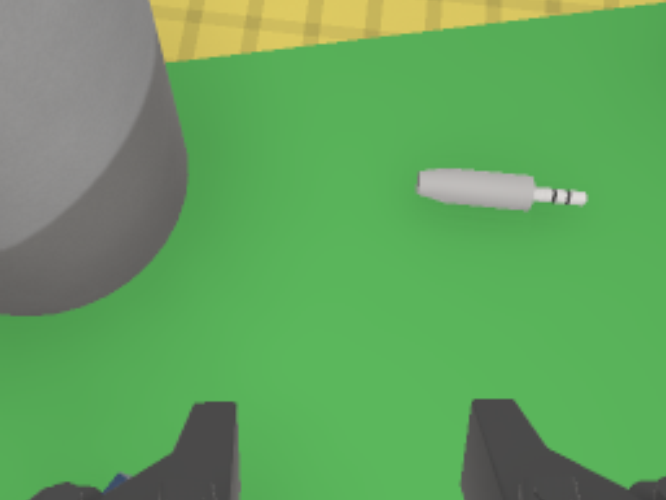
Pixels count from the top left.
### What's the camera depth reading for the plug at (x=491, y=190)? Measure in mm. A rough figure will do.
191

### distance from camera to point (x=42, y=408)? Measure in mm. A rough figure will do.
175

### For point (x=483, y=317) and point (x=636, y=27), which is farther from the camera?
point (x=636, y=27)

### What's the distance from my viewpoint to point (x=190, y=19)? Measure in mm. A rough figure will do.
213

